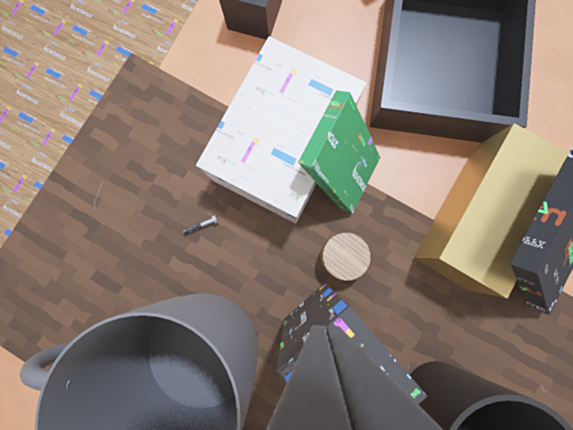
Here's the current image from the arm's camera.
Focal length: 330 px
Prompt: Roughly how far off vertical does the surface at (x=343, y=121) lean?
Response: Approximately 30 deg

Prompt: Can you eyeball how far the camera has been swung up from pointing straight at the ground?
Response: Approximately 7 deg

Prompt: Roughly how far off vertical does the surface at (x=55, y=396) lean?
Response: Approximately 0 deg

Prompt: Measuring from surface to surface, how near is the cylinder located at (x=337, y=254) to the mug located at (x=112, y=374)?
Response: Approximately 72 millimeters

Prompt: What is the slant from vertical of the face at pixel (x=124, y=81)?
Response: Approximately 90 deg

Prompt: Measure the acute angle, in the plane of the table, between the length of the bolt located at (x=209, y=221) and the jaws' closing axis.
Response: Approximately 23 deg

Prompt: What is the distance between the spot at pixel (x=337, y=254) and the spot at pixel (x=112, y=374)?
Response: Approximately 175 millimeters

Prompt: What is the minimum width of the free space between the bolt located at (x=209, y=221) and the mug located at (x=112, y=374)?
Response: Approximately 50 millimeters

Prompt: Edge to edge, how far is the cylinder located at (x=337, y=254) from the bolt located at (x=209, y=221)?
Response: Approximately 89 millimeters

